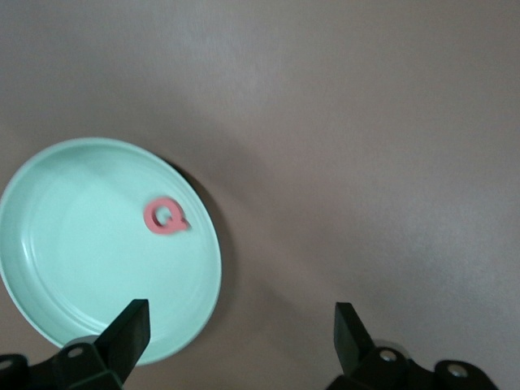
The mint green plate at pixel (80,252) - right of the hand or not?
No
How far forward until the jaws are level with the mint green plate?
Looks like 12.4 centimetres.
